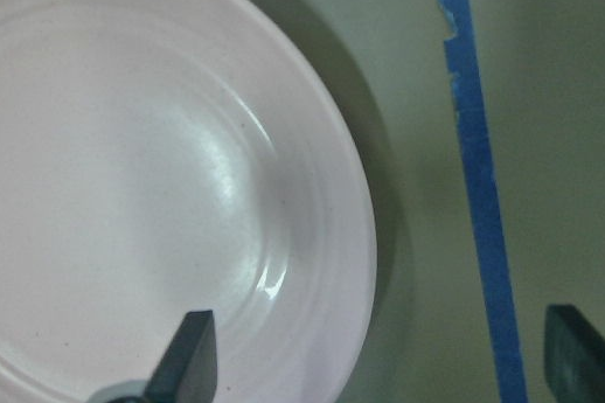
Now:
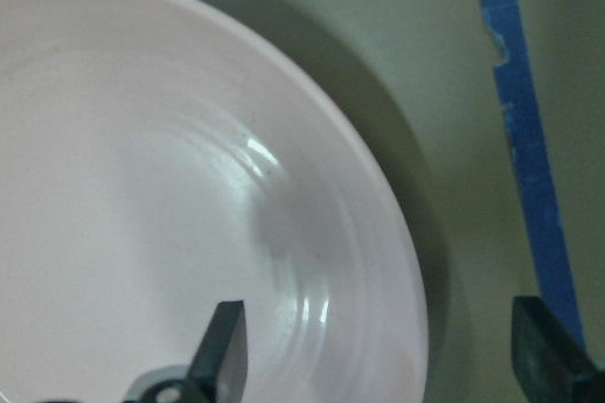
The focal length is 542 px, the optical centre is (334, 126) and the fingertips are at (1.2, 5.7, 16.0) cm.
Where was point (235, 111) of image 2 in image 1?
[216, 68]
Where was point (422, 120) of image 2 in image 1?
[381, 85]
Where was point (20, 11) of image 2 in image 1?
out of view
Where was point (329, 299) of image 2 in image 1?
[290, 252]
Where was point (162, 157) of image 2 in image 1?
[146, 107]
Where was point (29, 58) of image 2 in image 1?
[26, 10]
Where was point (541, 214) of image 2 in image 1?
[478, 170]
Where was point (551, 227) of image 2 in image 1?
[487, 181]
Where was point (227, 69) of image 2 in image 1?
[211, 29]
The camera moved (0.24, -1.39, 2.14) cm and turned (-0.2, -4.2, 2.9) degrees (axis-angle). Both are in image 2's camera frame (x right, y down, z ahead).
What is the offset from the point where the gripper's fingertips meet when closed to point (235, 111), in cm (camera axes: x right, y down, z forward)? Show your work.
Match in image 1: (216, 68)
Lens distortion: small
With the camera's turn undone = (216, 68) rotated by (0.2, 4.2, -2.9) degrees = (254, 72)
Parallax in y = 72 − 111 = -39 px
Pixels from centre = 72 − 126 = -54 px
Depth = (focal length × move down − pixels from centre × move ahead) / parallax = (542 × (-1.39) − (-54) × 2.14) / (-39) = (-753.38 − (-115.56)) / (-39) = -637.82 / (-39) = 16.4 cm
Right of the camera = (x − centre x) × depth / focal length = (235 − 334) × 16.4 / 542 = -3.0 cm
Down from the camera = (y − centre y) × depth / focal length = (111 − 126) × 16.4 / 542 = -0.5 cm
Offset = (right, down, depth) − fingertips = (-3.0, -0.5, 16.4) − (1.2, 5.7, 16.0) = (-4.2, -6.2, 0.4) cm
Between the fingers? no
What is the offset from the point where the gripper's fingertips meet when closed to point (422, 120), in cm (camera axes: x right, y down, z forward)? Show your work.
Match in image 1: (381, 85)
Lens distortion: small
With the camera's turn undone = (381, 85) rotated by (0.2, 4.2, -2.9) degrees = (419, 79)
Parallax in y = 79 − 120 = -41 px
Pixels from centre = 79 − 126 = -47 px
Depth = (focal length × move down − pixels from centre × move ahead) / parallax = (542 × (-1.39) − (-47) × 2.14) / (-41) = (-753.38 − (-100.58)) / (-41) = -652.8 / (-41) = 15.9 cm
Right of the camera = (x − centre x) × depth / focal length = (422 − 334) × 15.9 / 542 = 2.6 cm
Down from the camera = (y − centre y) × depth / focal length = (120 − 126) × 15.9 / 542 = -0.2 cm
Offset = (right, down, depth) − fingertips = (2.6, -0.2, 15.9) − (1.2, 5.7, 16.0) = (1.4, -5.9, -0.1) cm
Between the fingers? no
